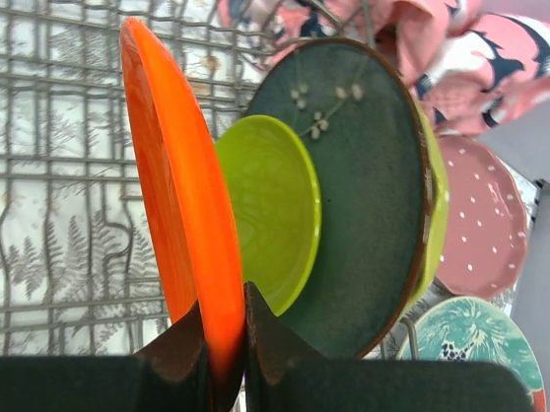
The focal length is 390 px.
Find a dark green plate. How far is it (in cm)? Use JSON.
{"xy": [334, 89], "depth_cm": 23.7}
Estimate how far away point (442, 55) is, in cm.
32.7
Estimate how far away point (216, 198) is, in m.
0.10
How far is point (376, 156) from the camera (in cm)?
21.2
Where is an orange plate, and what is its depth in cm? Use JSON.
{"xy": [182, 184], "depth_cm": 9.4}
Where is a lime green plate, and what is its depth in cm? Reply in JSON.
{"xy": [268, 170], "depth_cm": 26.9}
